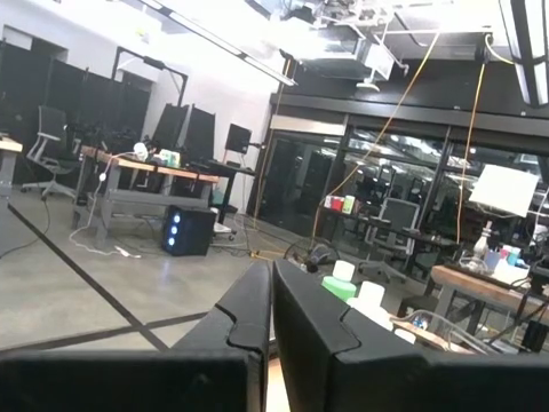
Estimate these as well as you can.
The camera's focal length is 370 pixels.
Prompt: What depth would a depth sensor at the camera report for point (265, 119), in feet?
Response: 19

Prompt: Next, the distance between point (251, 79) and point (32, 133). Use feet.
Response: 10

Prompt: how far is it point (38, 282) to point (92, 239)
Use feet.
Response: 4

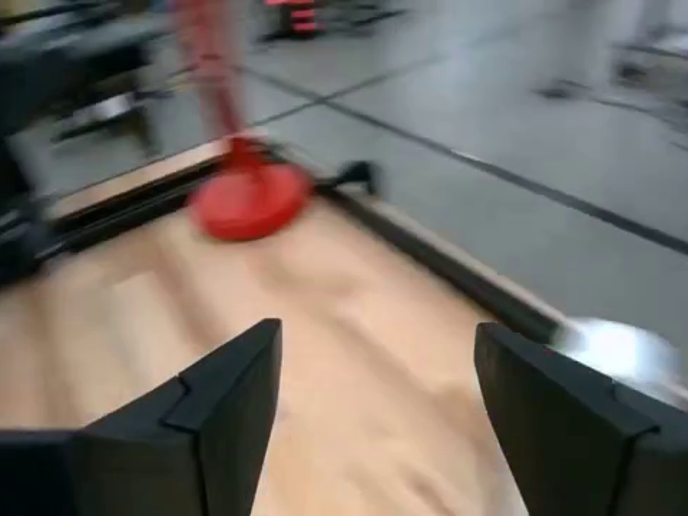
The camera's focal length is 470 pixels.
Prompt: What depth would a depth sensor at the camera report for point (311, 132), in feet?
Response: 10

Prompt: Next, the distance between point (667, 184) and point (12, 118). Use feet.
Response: 8

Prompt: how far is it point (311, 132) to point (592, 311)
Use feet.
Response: 7

